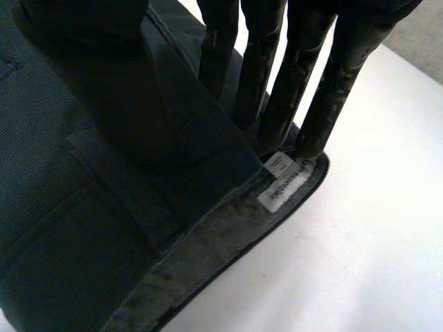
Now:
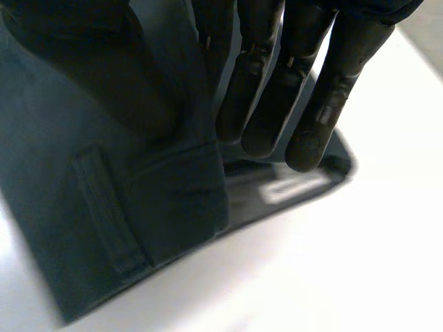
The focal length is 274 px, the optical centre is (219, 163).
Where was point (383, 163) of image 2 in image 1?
[355, 130]
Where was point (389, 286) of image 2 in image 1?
[399, 249]
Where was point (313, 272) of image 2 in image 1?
[320, 256]
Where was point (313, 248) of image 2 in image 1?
[312, 230]
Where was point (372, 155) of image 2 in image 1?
[343, 125]
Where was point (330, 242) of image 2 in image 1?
[328, 219]
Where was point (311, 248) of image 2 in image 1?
[310, 231]
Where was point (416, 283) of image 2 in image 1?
[423, 239]
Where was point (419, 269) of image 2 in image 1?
[421, 223]
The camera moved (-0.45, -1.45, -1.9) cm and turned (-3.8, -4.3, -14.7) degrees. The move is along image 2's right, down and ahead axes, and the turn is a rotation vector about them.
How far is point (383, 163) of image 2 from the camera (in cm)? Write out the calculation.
Match in image 1: (355, 130)
Lens distortion: small
Corrected for the turn = (355, 130) rotated by (3.8, 4.3, 14.7) degrees = (389, 150)
Shift in y = 150 − 163 = -13 px
Pixels from centre = 150 − 163 = -13 px
Depth = (focal length × move down − pixels from centre × move ahead) ÷ shift = (274 × (-1.45) − (-13) × (-1.9)) ÷ (-13) = (-397.3 − 24.7) ÷ (-13) = -422 ÷ (-13) = 32.5 cm
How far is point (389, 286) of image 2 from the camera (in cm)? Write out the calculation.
Match in image 1: (399, 249)
Lens distortion: small
Corrected for the turn = (399, 249) rotated by (3.8, 4.3, 14.7) degrees = (398, 280)
Shift in x = 398 − 389 = 9 px, too small to triangulate
Depth by eye ≈ 25.6 cm
